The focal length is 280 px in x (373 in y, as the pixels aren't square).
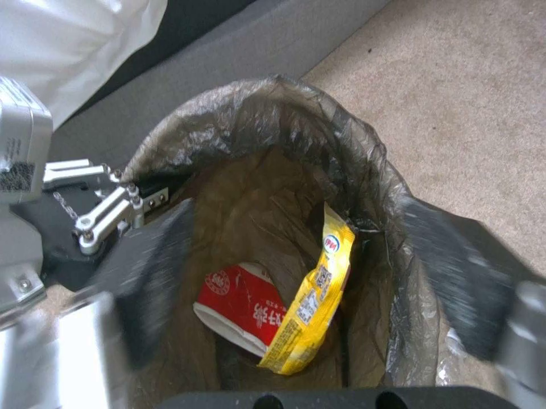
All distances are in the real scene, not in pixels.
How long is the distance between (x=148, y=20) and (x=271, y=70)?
314 mm

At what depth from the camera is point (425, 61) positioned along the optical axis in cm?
71.7

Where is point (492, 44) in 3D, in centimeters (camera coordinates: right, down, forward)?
(57.0, -31.5, 71.0)

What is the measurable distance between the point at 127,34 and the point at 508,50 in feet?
2.85

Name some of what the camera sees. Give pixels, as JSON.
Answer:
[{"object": "yellow wrapper", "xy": [310, 300]}]

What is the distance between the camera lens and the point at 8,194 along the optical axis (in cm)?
15.9

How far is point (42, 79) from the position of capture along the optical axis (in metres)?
0.38

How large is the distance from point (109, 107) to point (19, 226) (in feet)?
1.71

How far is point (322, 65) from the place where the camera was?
76.6 cm

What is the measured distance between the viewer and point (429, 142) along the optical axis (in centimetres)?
63.6

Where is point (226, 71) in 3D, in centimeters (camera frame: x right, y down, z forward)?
(-11.0, -23.4, 64.5)

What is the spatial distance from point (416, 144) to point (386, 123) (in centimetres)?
7.6

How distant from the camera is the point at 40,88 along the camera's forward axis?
387mm

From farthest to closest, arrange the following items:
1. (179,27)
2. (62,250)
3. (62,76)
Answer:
(179,27) > (62,76) > (62,250)

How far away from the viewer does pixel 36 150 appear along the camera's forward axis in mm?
162

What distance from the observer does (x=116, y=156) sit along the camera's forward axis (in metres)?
0.71

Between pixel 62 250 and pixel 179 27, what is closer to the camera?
pixel 62 250

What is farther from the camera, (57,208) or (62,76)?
(62,76)
